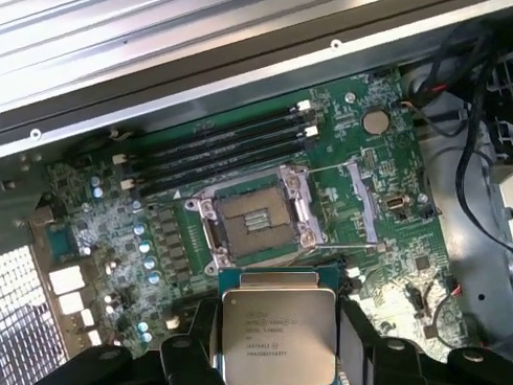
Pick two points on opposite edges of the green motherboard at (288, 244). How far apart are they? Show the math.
Physical size ≈ 28.7 cm
Endpoints: (95, 293), (435, 208)
Size in the image = √((435 - 95)² + (293 - 208)²) = 350 px
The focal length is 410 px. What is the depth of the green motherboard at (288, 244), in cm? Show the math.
Distance = focal length · physical size / size in the image = 410 · 28.7 / 350 = 33.6 cm
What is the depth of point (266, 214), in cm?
33.3
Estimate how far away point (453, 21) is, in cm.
17.9
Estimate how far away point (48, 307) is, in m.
0.303
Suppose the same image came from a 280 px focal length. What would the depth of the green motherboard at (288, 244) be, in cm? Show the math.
Distance = focal length · physical size / size in the image = 280 · 28.7 / 350 = 23.0 cm
